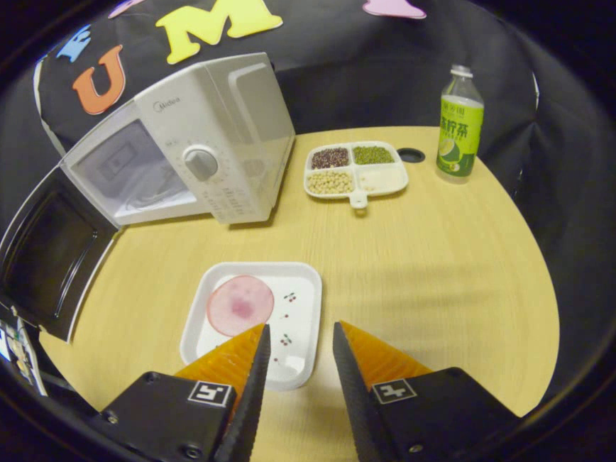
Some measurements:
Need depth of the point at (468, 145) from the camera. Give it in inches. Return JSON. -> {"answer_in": 8.9}
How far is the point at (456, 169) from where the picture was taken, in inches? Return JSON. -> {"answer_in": 10.4}
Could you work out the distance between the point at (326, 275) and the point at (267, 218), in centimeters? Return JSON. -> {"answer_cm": 11.7}
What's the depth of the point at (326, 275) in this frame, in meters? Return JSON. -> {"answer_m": 0.234}
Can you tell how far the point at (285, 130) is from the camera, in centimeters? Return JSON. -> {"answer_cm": 39.9}
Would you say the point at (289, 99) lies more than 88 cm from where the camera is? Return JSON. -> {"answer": false}
